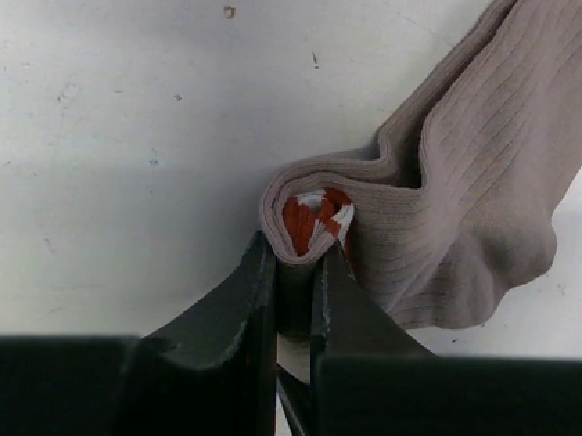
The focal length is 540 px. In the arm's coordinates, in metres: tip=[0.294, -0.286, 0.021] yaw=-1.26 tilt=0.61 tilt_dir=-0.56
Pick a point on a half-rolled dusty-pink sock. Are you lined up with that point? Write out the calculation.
Half-rolled dusty-pink sock: pixel (482, 151)
Where the gripper would land, going straight down: (285, 224)
Gap right in the image ~ 0.062 m
Gap up in the image ~ 0.015 m
Image right, in the arm's axes = (cos(yaw), sin(yaw)) = (cos(-1.26), sin(-1.26)) = (0.306, -0.952)
Image up, in the arm's axes = (-sin(yaw), cos(yaw)) = (0.952, 0.306)
Move = gap right * image right + gap up * image up = 0.062 * (0.306, -0.952) + 0.015 * (0.952, 0.306) = (0.033, -0.054) m
Target = tip + move = (0.294, -0.286) + (0.033, -0.054) = (0.327, -0.340) m
Length of the move = sqrt(0.033**2 + (-0.054)**2) = 0.063 m
Lined up (within 0.02 m)? 0.063 >= 0.02, so no
